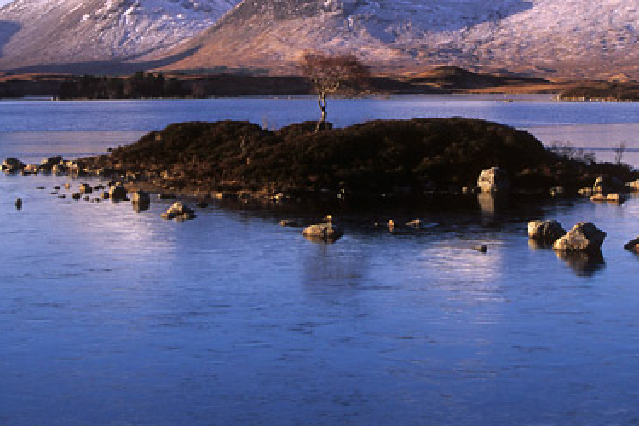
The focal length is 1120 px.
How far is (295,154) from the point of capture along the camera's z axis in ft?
177

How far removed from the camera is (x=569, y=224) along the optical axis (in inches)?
1588

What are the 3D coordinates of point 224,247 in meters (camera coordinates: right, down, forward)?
(-2.98, 1.08, 35.40)

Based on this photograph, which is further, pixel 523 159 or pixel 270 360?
pixel 523 159

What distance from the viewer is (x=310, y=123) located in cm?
6433

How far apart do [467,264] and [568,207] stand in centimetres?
1624

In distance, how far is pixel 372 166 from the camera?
5229 centimetres

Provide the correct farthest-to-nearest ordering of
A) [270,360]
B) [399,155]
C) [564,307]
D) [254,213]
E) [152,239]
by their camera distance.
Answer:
1. [399,155]
2. [254,213]
3. [152,239]
4. [564,307]
5. [270,360]

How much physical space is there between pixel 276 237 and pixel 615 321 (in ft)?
51.3

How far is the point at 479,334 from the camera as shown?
2297cm

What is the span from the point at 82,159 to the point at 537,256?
39.6m

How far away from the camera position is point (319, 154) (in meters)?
53.2

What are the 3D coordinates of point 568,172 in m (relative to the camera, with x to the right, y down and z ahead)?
(12.04, -1.93, 53.65)

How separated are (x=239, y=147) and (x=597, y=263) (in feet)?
98.0

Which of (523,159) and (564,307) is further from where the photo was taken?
(523,159)

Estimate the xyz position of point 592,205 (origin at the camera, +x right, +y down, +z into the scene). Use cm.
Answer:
(1155, -32, 4701)

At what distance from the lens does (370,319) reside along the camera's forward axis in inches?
968

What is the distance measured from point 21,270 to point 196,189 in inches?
906

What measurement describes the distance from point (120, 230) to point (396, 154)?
17.6m

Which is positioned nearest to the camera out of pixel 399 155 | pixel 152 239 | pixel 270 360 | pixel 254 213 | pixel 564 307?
pixel 270 360

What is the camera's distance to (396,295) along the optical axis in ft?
88.9

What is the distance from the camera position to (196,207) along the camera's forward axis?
47163 millimetres

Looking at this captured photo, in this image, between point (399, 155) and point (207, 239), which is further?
point (399, 155)
